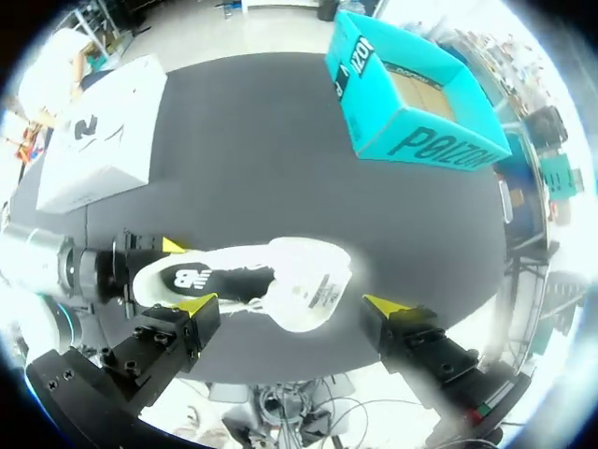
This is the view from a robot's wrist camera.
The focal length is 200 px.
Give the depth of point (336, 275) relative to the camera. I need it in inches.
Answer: Roughly 9.6in.
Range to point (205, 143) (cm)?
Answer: Roughly 30.0cm.
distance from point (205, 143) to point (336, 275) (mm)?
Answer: roughly 301mm
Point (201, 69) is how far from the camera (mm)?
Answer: 311mm from the camera.
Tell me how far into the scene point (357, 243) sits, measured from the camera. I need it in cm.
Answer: 31.3cm, roughly.
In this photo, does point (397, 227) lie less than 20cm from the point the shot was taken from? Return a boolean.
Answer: false
